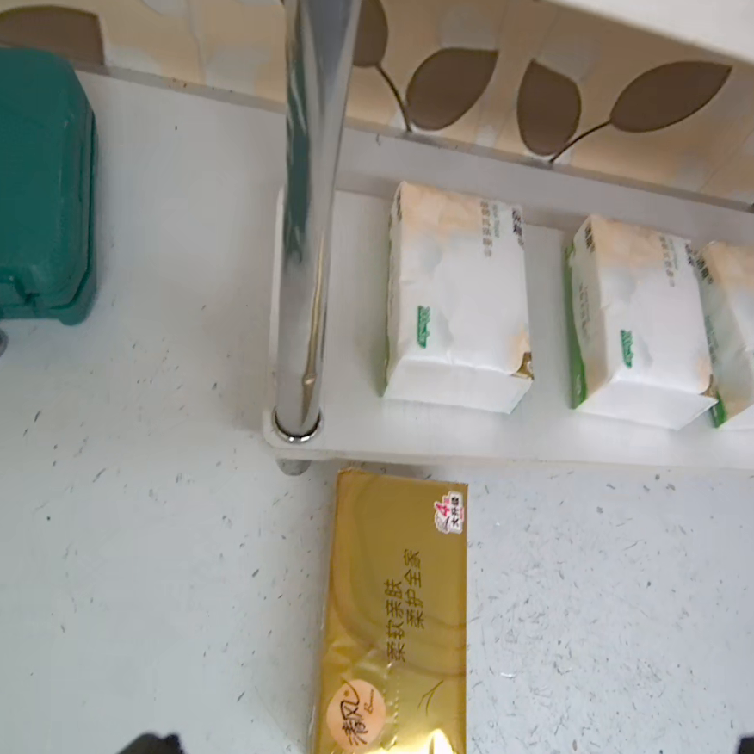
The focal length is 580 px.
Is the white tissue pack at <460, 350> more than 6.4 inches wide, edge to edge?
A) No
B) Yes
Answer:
A
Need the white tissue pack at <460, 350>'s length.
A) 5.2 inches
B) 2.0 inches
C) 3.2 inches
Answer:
A
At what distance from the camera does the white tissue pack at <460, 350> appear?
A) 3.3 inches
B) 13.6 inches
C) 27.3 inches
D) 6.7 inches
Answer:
B
